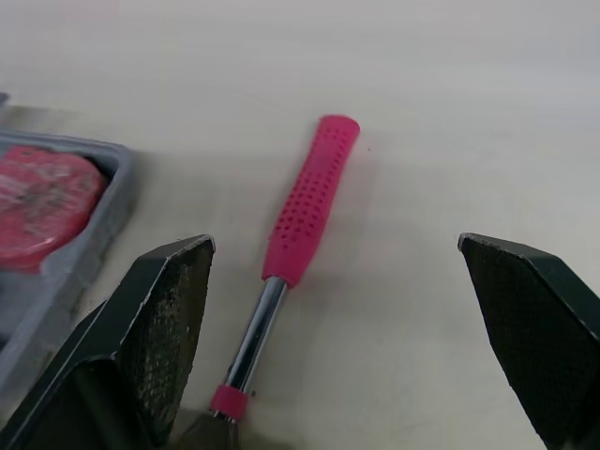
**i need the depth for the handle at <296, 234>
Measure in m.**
0.159 m.

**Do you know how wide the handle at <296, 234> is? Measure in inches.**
0.8 in.

